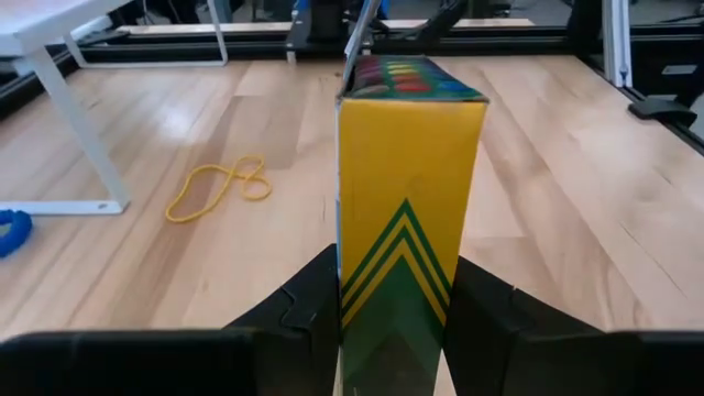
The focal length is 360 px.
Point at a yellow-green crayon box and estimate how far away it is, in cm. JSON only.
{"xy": [411, 111], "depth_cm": 6.2}
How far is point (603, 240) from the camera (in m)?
0.25
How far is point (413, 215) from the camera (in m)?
0.07
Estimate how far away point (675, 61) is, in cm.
51.7
